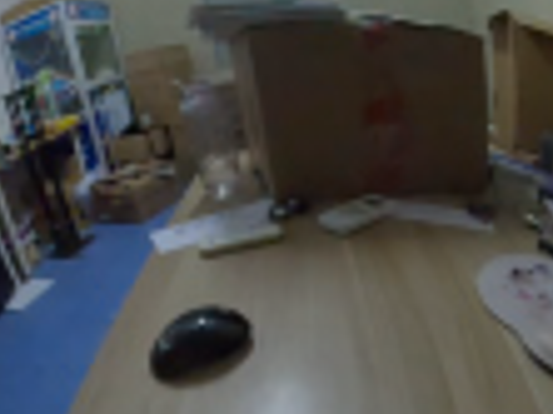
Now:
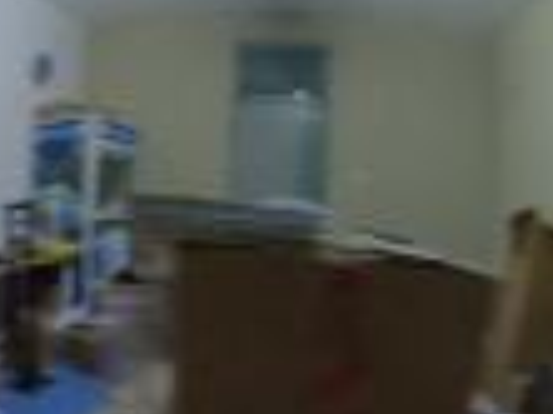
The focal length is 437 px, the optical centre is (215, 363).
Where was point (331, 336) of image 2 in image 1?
[374, 74]
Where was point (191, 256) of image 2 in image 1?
[258, 37]
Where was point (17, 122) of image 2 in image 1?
out of view
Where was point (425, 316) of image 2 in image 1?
[436, 59]
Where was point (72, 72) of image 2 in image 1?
out of view
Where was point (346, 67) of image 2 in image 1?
out of view
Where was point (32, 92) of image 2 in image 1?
out of view
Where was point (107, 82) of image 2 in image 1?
out of view
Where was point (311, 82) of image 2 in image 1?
out of view
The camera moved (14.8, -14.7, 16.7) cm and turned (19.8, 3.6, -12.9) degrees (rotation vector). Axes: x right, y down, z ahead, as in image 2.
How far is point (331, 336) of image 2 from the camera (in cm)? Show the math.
Same point in image 1: (374, 74)
Lens distortion: too large to triangulate
Depth by eye ≈ 49.8 cm
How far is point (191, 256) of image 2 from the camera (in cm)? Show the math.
Same point in image 1: (258, 37)
Lens distortion: too large to triangulate
Depth by eye ≈ 48.3 cm
